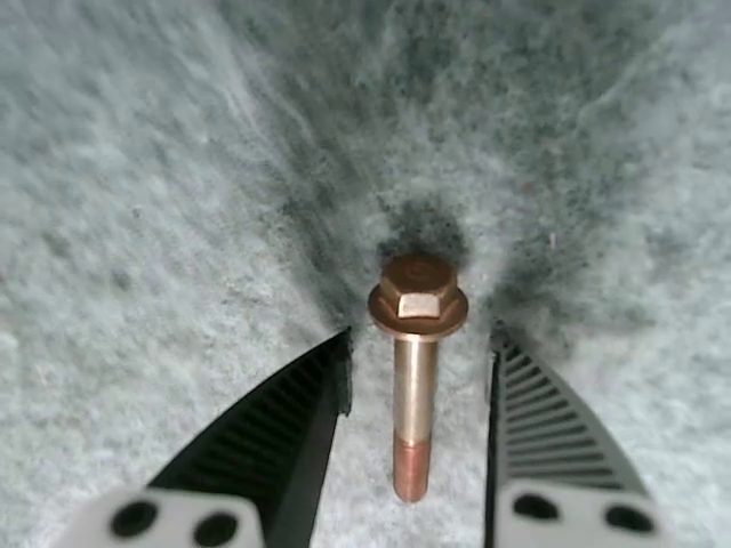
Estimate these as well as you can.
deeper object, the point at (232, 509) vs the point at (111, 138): The point at (111, 138)
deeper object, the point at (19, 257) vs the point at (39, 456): The point at (39, 456)
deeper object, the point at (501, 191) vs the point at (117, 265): The point at (117, 265)
